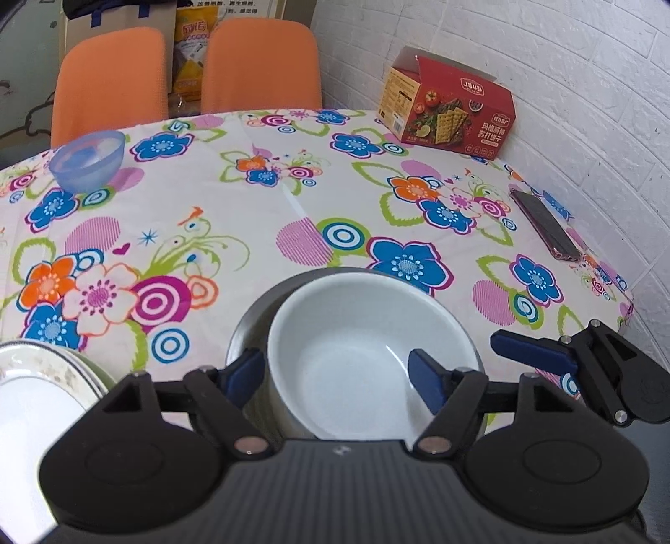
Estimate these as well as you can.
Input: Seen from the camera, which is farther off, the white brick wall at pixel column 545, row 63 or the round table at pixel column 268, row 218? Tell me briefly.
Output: The white brick wall, I'd say.
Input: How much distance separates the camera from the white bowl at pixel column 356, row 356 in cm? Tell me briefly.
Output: About 20.3cm.
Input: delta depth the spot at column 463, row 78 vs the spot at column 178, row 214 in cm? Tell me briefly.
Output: Looks like 16.5cm.
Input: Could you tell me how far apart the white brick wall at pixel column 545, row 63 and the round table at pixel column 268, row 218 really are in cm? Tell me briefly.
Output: Looks like 59.5cm.
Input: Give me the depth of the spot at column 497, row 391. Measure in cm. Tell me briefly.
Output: Somewhere near 8.6cm.
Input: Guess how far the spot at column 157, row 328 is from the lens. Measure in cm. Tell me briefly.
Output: 19.2cm, roughly.
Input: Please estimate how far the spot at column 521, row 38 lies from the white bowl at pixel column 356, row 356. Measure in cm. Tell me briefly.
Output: Best guess: 68.2cm.
